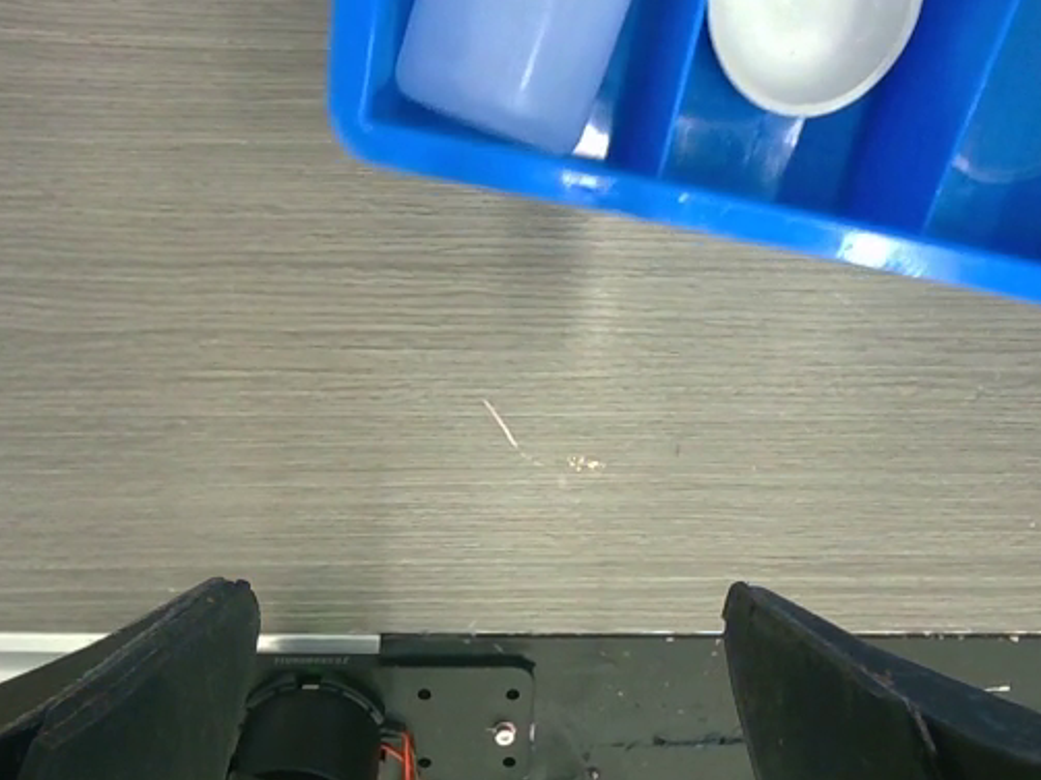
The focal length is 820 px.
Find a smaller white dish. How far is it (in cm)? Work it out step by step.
Pixel: (801, 54)
Endpoints: (717, 55), (899, 55)
Apparent size = 899 - 717 = 182 px
Physical size: about 5.7 cm
Depth = focal length * physical size / apparent size = 820 * 5.7 / 182 = 25.7 cm
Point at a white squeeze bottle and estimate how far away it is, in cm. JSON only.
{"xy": [508, 65], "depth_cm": 20.4}
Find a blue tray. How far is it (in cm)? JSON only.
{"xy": [857, 185], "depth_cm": 27.4}
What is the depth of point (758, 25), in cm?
25.7
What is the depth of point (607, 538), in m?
0.349
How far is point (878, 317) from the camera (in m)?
0.314
